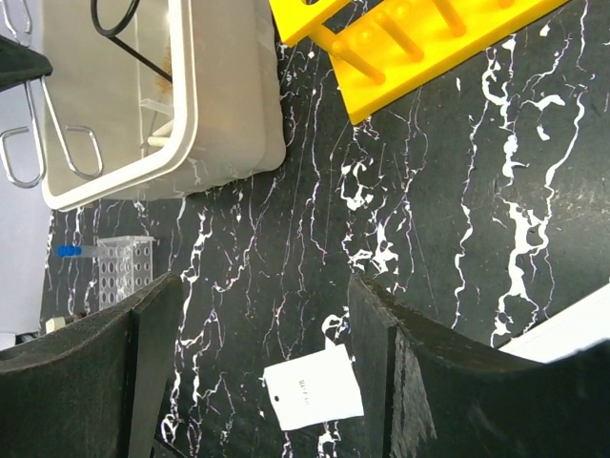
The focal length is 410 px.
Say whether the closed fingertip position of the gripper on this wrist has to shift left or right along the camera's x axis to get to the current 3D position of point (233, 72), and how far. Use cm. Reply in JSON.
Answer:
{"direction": "left", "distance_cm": 4.1}

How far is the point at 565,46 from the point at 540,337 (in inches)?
7.35

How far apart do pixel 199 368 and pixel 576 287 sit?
0.365 metres

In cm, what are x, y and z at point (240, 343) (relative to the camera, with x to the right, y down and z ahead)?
(-6.7, 11.8, 42.1)

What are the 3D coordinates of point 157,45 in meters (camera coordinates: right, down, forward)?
(-0.180, -0.224, 0.495)

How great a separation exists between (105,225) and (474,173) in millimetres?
495

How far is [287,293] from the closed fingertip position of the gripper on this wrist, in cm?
24.5

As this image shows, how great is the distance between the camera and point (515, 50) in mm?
289

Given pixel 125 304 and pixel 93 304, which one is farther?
pixel 93 304

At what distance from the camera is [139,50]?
47.6cm

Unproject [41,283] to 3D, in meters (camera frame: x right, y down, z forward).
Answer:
(-0.461, 0.096, 0.694)

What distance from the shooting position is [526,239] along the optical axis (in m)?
0.280

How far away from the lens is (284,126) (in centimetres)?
40.1

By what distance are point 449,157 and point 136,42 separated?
383mm

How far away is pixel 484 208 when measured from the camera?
29.6cm

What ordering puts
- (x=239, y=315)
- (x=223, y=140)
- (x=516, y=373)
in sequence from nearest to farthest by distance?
(x=516, y=373) → (x=223, y=140) → (x=239, y=315)

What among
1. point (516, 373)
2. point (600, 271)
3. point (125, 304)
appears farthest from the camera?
point (600, 271)

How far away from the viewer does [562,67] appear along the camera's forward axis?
273 millimetres

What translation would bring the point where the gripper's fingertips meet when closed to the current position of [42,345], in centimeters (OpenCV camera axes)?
(-3.7, 0.4, -6.9)

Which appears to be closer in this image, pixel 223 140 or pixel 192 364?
pixel 223 140

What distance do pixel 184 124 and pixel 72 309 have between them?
0.501m

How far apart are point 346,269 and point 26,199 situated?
2.082 feet

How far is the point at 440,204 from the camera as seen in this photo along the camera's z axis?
1.027ft

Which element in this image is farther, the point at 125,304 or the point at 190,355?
the point at 190,355

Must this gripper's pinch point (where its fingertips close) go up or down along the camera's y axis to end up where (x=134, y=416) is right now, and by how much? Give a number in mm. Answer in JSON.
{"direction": "down", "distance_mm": 26}

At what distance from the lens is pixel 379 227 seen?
0.340m

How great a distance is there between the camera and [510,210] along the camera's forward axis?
286mm
